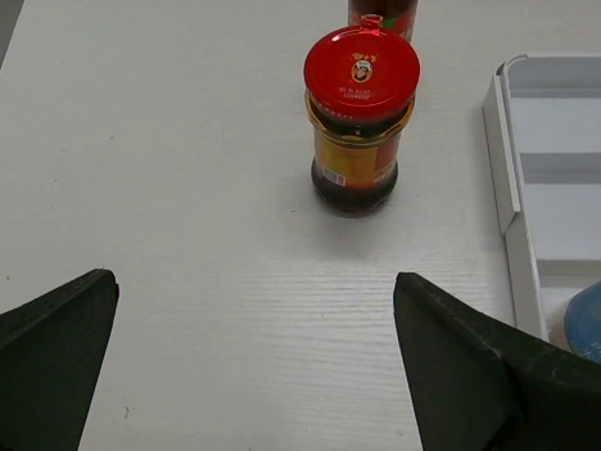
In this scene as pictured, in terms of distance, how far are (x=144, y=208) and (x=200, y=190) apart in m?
0.05

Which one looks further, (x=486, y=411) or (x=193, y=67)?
(x=193, y=67)

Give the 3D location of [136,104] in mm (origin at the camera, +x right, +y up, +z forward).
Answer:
(-152, 112, 460)

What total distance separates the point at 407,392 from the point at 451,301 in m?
0.25

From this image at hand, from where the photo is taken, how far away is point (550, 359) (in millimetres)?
84

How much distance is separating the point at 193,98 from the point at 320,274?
0.676 ft

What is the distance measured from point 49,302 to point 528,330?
307 mm

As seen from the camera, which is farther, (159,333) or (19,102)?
(19,102)

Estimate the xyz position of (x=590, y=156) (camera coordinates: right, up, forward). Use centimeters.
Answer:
(21.0, 5.0, 37.6)

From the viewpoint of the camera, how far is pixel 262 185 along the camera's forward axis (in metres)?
0.41

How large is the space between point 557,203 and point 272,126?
9.16 inches

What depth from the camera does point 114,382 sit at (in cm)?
35.6

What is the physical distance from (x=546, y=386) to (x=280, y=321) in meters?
0.31

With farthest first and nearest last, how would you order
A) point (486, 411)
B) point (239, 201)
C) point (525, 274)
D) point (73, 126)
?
point (73, 126)
point (239, 201)
point (525, 274)
point (486, 411)

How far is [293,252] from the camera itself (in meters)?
0.39

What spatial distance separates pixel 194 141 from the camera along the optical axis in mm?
438

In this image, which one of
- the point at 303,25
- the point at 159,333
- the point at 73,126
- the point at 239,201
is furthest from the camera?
the point at 303,25

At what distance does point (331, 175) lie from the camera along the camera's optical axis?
1.163ft

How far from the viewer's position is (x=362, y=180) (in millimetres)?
350

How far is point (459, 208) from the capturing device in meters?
0.40

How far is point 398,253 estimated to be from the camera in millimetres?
383

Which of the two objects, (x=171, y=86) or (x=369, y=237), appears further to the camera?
(x=171, y=86)

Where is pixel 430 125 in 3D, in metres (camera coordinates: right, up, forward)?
(0.109, 0.084, 0.428)
